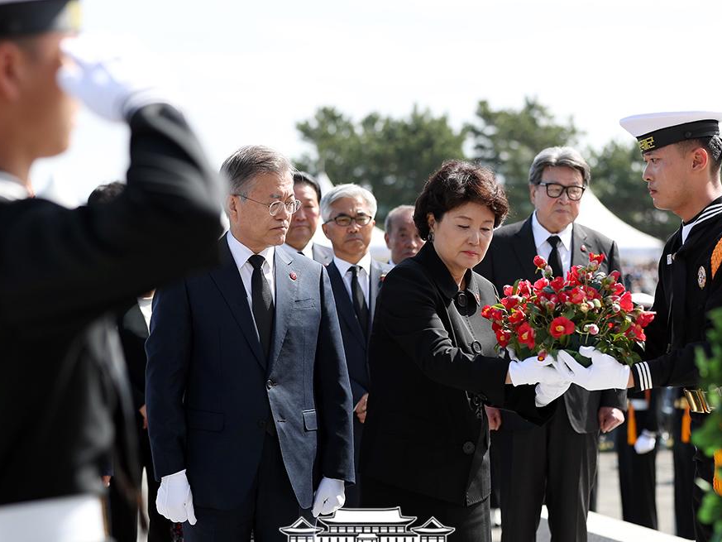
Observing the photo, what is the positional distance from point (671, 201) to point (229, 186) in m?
1.99

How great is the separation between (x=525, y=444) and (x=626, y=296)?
1430mm

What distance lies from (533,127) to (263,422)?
7439cm

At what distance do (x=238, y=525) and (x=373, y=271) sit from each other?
10.8 ft

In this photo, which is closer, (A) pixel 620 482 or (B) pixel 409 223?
(B) pixel 409 223

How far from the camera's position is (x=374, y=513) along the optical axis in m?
4.40

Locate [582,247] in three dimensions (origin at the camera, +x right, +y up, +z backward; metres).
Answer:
(1.29, 0.14, -6.34)

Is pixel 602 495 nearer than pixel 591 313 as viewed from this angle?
No

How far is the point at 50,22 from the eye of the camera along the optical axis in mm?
1910

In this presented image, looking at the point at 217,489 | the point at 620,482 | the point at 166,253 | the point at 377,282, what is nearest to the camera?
the point at 166,253

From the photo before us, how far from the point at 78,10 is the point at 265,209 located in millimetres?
2481

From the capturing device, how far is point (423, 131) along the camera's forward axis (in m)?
75.7

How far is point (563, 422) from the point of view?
5.79 meters

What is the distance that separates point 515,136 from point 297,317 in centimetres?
7383

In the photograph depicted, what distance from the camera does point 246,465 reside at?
166 inches

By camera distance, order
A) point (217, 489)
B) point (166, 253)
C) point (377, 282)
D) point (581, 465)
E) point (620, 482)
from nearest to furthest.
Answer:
point (166, 253)
point (217, 489)
point (581, 465)
point (377, 282)
point (620, 482)

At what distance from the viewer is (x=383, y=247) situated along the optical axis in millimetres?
17539

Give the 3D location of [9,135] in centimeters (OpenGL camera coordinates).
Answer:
(-63, 24, -195)

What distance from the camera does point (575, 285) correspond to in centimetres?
470

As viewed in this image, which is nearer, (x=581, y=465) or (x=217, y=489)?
(x=217, y=489)

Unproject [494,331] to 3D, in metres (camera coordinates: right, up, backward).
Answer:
(0.58, -0.26, -4.70)

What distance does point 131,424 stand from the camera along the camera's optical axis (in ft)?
6.88

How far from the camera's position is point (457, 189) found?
181 inches
